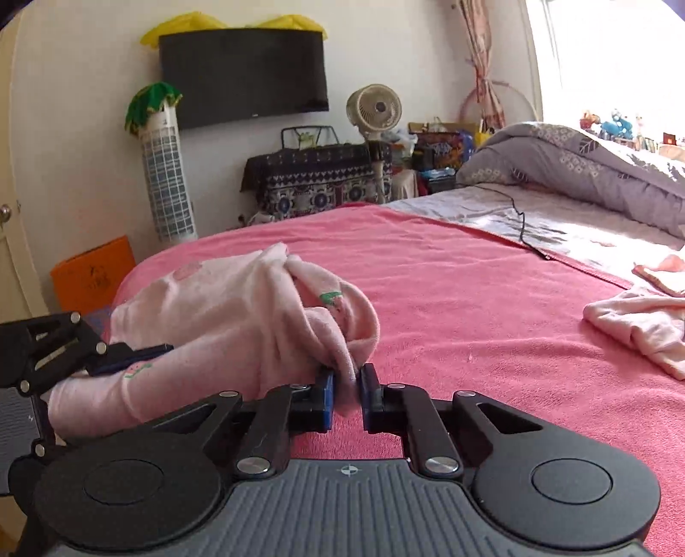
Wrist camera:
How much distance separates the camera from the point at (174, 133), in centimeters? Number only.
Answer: 104.6
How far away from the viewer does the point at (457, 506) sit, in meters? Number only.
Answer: 0.047
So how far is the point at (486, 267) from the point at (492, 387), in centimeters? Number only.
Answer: 23.1
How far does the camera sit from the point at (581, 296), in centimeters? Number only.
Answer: 31.1
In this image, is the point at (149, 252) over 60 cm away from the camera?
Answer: yes
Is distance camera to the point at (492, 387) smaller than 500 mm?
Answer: yes
